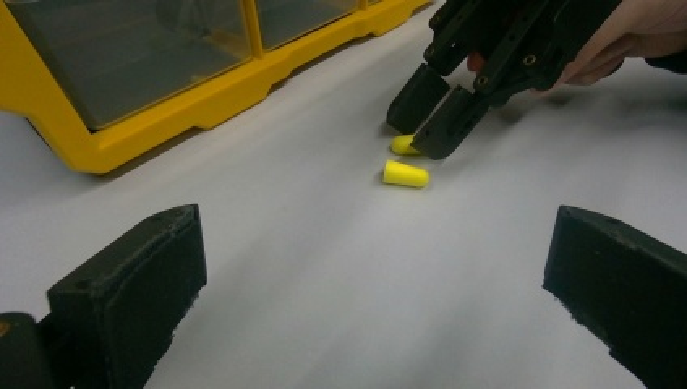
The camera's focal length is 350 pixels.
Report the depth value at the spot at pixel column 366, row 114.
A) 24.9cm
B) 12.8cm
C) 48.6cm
A)

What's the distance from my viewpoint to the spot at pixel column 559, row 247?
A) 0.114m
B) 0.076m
B)

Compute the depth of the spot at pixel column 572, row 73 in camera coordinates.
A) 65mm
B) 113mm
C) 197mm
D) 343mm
C)

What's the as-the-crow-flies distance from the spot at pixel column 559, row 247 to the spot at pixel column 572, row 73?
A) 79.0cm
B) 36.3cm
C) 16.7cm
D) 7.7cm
C)

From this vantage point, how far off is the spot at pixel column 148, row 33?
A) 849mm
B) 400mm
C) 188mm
C)

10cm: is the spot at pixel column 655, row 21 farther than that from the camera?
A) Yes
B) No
A)

